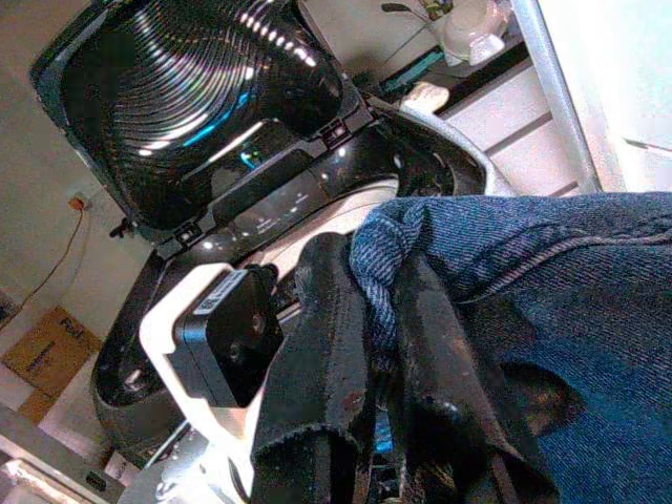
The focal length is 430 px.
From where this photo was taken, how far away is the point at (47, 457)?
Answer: ~48.4 cm
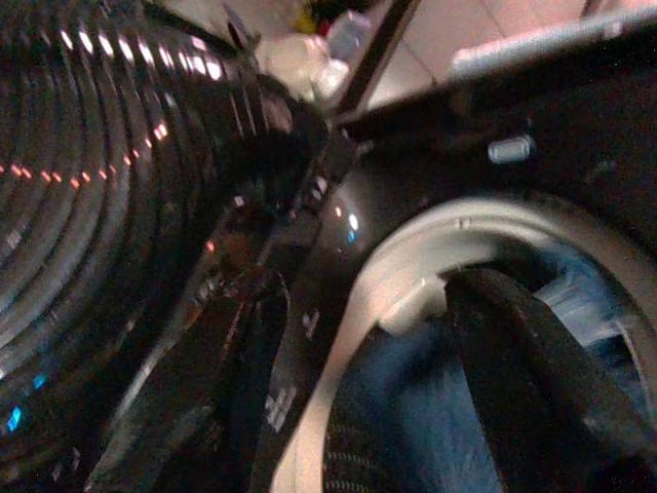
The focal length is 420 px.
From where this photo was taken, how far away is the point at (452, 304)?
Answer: ~10.2 cm
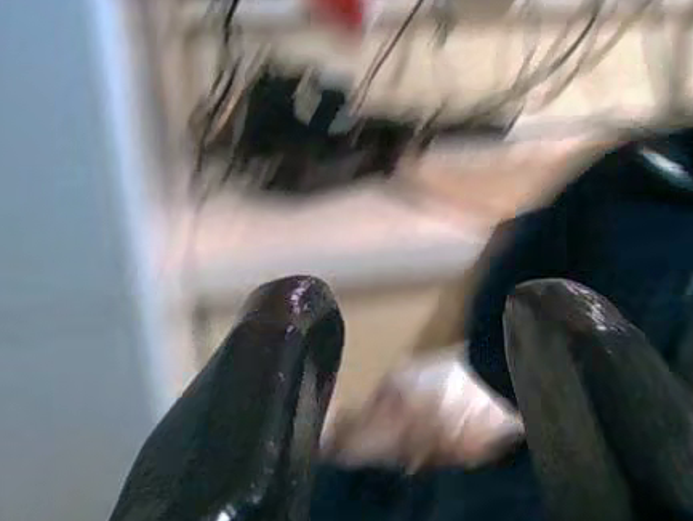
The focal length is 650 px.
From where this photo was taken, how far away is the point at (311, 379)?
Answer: ~7.9 cm
